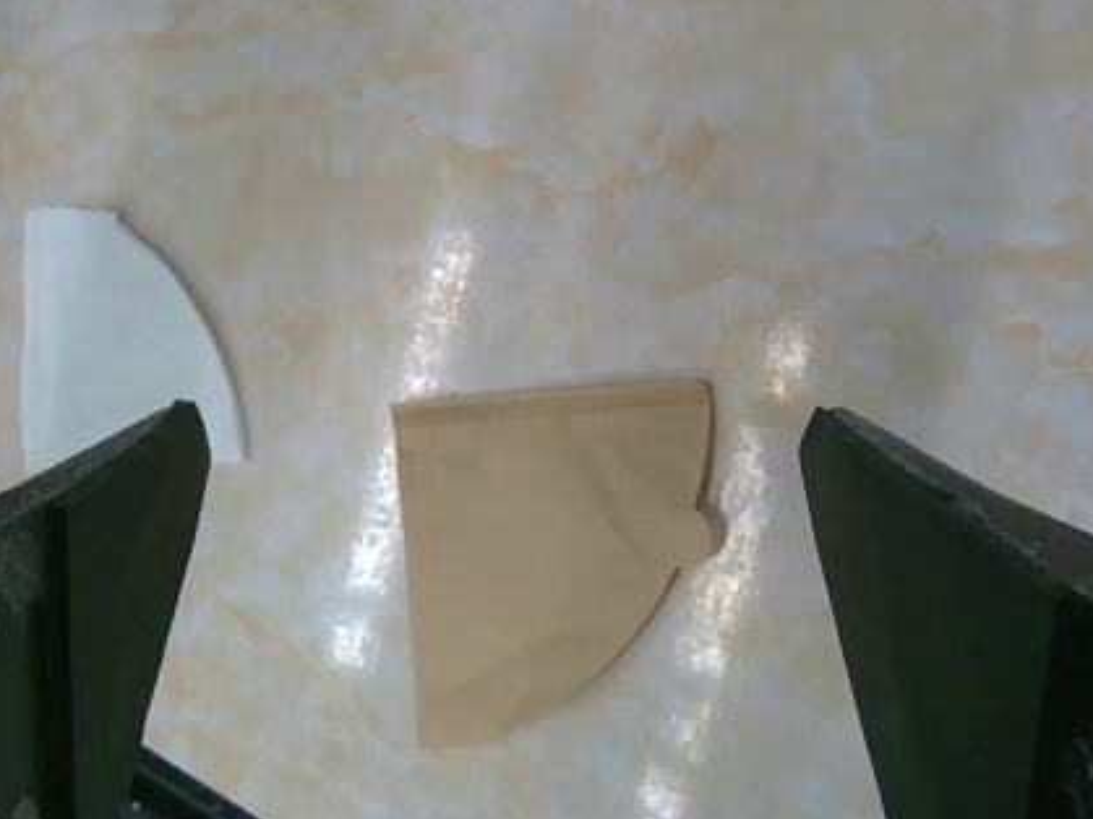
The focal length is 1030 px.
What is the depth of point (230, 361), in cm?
39.9
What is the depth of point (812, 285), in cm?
31.1
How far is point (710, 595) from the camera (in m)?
0.315
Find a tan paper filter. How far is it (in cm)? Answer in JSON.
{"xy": [556, 522], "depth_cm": 33.6}
